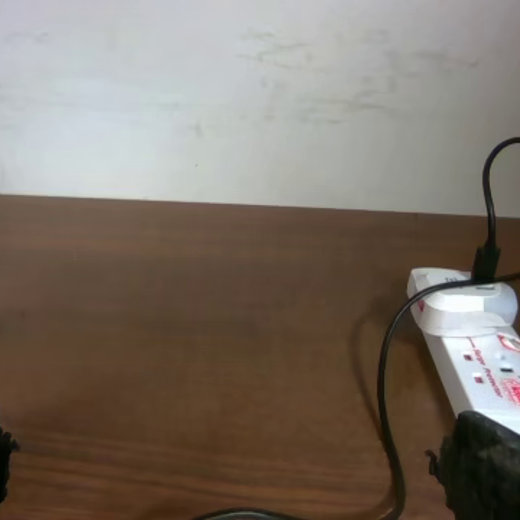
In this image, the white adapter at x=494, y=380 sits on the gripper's right.
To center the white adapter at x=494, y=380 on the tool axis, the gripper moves 17 centimeters right and 13 centimeters down.
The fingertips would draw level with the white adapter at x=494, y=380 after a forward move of 18 centimeters.
